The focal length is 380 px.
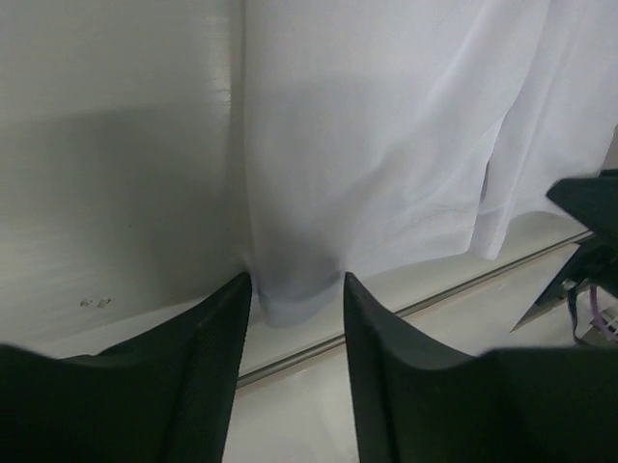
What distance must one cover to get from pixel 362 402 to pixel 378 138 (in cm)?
8.3

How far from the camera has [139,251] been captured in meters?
0.114

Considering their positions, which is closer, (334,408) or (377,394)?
(377,394)

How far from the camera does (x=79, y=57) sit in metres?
0.077

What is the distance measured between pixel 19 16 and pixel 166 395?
0.241 feet

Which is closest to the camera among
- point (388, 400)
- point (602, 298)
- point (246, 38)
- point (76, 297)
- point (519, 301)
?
point (388, 400)

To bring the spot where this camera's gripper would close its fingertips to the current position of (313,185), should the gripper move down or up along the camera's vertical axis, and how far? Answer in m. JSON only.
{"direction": "up", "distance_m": 0.033}

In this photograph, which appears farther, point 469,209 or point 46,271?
point 469,209

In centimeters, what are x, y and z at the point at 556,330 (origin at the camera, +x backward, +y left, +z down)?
(-52.0, -34.3, 13.2)

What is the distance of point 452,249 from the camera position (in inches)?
6.82

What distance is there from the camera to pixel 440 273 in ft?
0.750

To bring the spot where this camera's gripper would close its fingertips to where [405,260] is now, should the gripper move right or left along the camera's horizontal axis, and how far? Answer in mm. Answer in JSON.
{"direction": "right", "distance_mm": 49}

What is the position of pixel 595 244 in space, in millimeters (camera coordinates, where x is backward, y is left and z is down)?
(-332, -254, 8)

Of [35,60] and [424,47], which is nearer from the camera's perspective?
[35,60]

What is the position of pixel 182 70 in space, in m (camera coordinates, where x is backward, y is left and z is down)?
(-0.088, 0.030, -0.039)

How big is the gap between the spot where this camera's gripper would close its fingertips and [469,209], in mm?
83

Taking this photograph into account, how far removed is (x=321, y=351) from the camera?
21.2cm

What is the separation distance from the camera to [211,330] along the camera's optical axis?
91mm

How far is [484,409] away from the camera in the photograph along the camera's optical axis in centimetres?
3.3

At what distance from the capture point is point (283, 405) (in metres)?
0.226

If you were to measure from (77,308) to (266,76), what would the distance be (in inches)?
3.53

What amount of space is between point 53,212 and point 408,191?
0.382ft

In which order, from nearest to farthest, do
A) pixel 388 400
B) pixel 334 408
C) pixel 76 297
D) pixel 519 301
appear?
pixel 388 400 < pixel 76 297 < pixel 334 408 < pixel 519 301

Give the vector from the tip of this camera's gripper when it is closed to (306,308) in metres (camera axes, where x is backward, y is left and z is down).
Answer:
(-0.010, -0.005, 0.014)

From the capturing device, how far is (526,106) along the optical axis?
14.9 centimetres

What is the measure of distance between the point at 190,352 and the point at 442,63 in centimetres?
11.3

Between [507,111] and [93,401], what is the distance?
0.525 feet
